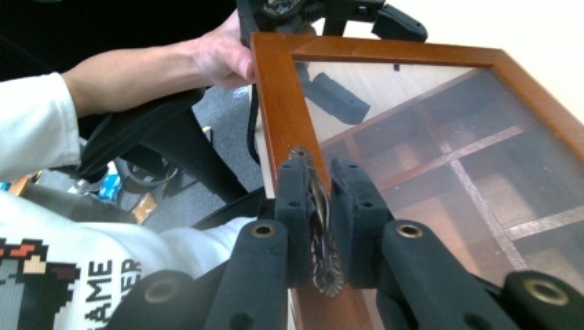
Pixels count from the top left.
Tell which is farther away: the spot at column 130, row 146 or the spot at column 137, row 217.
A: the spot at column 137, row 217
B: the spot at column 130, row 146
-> A
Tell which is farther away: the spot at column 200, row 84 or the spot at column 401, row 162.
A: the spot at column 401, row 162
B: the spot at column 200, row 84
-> B
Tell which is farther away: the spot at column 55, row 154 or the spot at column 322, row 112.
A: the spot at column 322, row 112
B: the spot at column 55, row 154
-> B
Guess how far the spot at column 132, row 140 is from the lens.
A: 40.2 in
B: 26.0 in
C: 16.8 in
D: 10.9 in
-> C
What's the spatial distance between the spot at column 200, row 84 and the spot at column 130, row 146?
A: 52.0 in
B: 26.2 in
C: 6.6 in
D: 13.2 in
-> C
